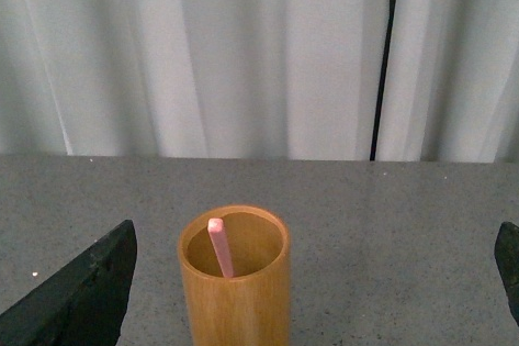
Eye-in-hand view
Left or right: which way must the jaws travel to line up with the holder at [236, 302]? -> left
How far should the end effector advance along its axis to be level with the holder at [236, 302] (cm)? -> 12.1 cm
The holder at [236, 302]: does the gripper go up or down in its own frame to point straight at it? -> down
